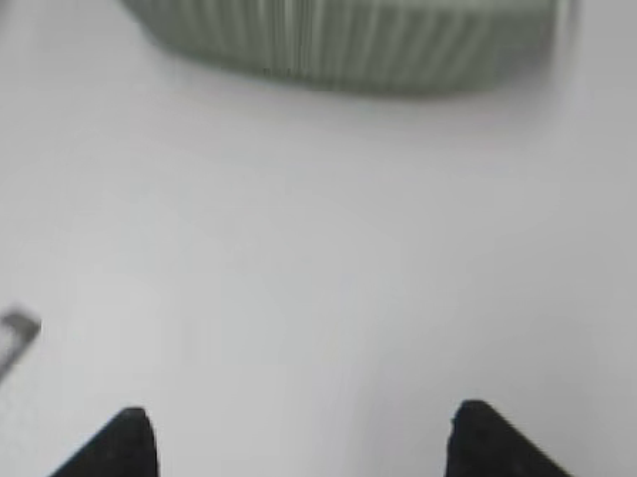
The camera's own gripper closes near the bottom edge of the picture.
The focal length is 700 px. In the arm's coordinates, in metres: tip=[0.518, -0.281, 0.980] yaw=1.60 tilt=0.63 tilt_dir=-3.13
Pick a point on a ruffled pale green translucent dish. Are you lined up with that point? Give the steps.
Ruffled pale green translucent dish: at (376, 46)
Where the gripper would land if lowered vertically: (295, 461)
Error right in the picture ≈ 0.034 m
Error up in the picture ≈ 0.168 m
Picture right, in the arm's axes = (cos(yaw), sin(yaw)) = (cos(1.60), sin(1.60)) = (-0.029, 1.000)
Picture up, in the arm's axes = (-sin(yaw), cos(yaw)) = (-1.000, -0.029)
Move = error right × picture right + error up × picture up = 0.034 × (-0.029, 1.000) + 0.168 × (-1.000, -0.029) = (-0.169, 0.029) m
New position = tip + move = (0.518, -0.281) + (-0.169, 0.029) = (0.349, -0.252) m
Length of the move = √((-0.169)² + 0.029²) = 0.171 m
Lined up (within 0.02 m)? 0.171 ≥ 0.02, so no
